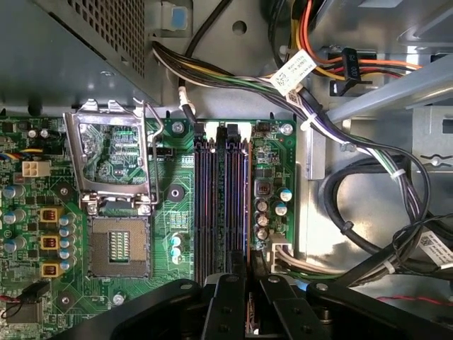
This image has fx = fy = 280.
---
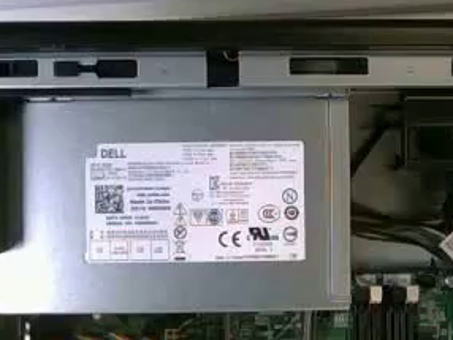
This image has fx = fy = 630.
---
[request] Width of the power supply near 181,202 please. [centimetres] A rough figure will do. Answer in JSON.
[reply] {"value_cm": 7}
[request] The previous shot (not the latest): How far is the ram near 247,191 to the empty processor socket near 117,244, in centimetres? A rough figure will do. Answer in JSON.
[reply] {"value_cm": 10}
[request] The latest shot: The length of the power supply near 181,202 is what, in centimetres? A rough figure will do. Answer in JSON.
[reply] {"value_cm": 12}
